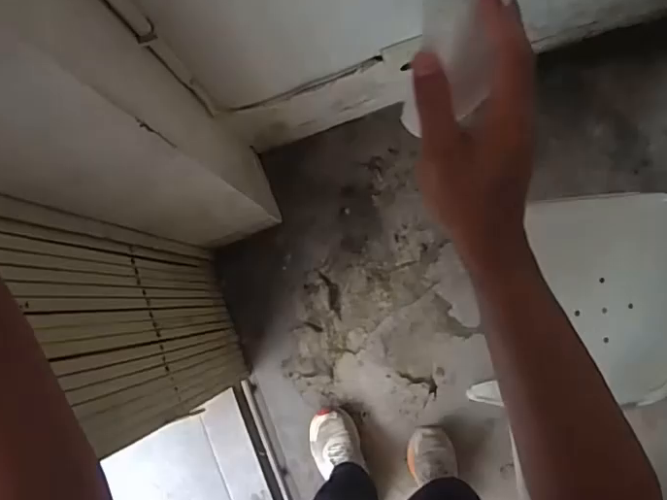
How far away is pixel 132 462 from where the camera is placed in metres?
1.41

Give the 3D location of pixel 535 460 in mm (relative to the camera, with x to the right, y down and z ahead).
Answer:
(135, 139, 365)

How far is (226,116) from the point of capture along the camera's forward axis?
112.9cm

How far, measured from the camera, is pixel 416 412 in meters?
1.38

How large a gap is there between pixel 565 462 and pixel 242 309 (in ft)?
3.73

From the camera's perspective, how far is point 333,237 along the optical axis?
145.2 cm

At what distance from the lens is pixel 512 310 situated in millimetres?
357

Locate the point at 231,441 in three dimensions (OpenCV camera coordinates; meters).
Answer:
(-0.247, 0.472, 1.408)

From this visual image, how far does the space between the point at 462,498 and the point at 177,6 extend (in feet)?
2.68

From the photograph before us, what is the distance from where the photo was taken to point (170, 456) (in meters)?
1.41

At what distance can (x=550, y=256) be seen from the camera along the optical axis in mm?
971

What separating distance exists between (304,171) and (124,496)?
0.95 metres

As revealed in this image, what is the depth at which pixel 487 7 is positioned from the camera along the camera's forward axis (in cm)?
31.8

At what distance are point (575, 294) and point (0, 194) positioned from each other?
2.856ft

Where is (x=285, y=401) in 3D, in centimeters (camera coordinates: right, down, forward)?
(-11.4, 36.2, 140.4)

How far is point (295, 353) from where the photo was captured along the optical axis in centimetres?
142.3
